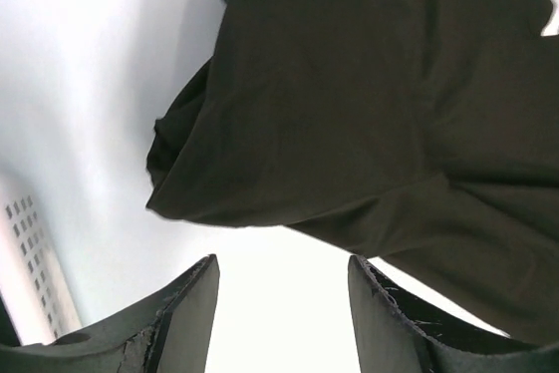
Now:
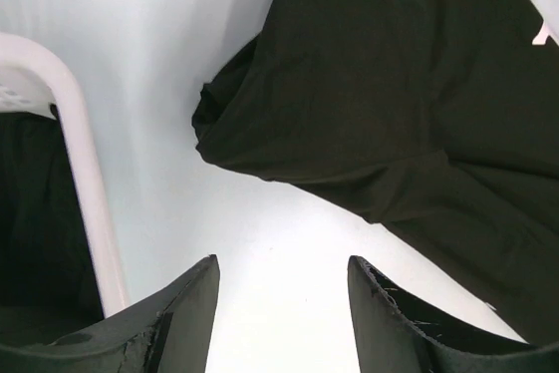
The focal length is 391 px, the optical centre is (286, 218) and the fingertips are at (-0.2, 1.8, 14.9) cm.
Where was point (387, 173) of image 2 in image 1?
[378, 204]
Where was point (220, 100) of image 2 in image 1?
[173, 142]
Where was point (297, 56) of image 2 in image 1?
[258, 84]
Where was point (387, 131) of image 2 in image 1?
[374, 159]
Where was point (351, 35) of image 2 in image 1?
[322, 50]
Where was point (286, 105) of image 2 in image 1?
[250, 144]
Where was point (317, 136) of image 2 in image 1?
[291, 175]
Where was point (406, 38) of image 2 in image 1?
[390, 44]
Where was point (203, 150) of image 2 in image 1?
[159, 204]
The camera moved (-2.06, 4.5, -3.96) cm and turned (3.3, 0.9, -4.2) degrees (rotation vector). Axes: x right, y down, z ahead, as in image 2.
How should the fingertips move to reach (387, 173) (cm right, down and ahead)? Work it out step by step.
Same point in image 1: (378, 204)
Lens distortion: small
Without the rotation = (378, 204) rotated by (-3.3, -0.9, 4.2) degrees = (372, 233)
Shift in y = 233 - 173 = 60 px
Pixels from centre = 233 - 218 = 15 px
Depth = (focal length × move down - pixels from centre × move ahead) / shift = (391 × 4.5 - 15 × (-3.96)) / 60 = (1759.5 - (-59.4)) / 60 = 1818.9 / 60 = 30.3 cm
Right of the camera = (x - centre x) × depth / focal length = (387 - 286) × 30.3 / 391 = 7.8 cm
Down from the camera = (y - centre y) × depth / focal length = (173 - 218) × 30.3 / 391 = -3.5 cm
From the fingertips = (right, down, depth) - fingertips = (7.8, -3.5, 30.3) - (-0.2, 1.8, 14.9) = (8.0, -5.3, 15.4) cm
Between the fingers? no
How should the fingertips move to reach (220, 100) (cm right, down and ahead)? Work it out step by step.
Same point in image 1: (173, 142)
Lens distortion: small
Without the rotation = (173, 142) rotated by (-3.3, -0.9, 4.2) degrees = (173, 157)
Shift in y = 157 - 100 = 57 px
Pixels from centre = 157 - 218 = -61 px
Depth = (focal length × move down - pixels from centre × move ahead) / shift = (391 × 4.5 - (-61) × (-3.96)) / 57 = (1759.5 - 241.56) / 57 = 1517.94 / 57 = 26.6 cm
Right of the camera = (x - centre x) × depth / focal length = (220 - 286) × 26.6 / 391 = -4.5 cm
Down from the camera = (y - centre y) × depth / focal length = (100 - 218) × 26.6 / 391 = -8.0 cm
From the fingertips = (right, down, depth) - fingertips = (-4.5, -8.0, 26.6) - (-0.2, 1.8, 14.9) = (-4.3, -9.8, 11.7) cm
Between the fingers? no
